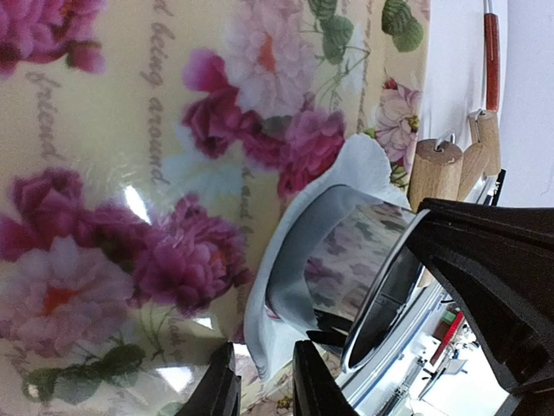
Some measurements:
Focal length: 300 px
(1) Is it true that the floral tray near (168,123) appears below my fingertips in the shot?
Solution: No.
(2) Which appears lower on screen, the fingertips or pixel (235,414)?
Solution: In the photo, pixel (235,414) appears lower than the fingertips.
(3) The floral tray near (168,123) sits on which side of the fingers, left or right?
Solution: Left, that's it.
